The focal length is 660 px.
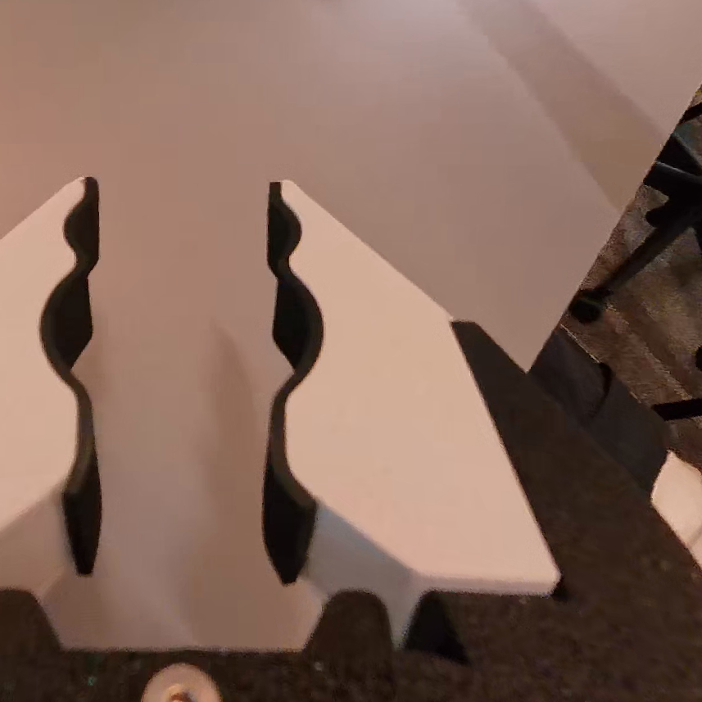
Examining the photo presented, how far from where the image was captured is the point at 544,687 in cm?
6.6

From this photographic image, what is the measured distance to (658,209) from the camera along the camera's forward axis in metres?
1.744

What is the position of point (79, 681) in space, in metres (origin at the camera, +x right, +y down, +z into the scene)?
(-0.022, 0.025, 0.052)

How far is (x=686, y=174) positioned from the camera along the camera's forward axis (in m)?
1.626

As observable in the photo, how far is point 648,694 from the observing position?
6.7 centimetres

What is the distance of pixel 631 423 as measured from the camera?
44.5 cm

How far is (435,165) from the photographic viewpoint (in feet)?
1.023

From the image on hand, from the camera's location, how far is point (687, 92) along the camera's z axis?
467 mm

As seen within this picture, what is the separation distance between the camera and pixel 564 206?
35.8 cm

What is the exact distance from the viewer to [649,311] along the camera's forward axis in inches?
68.27
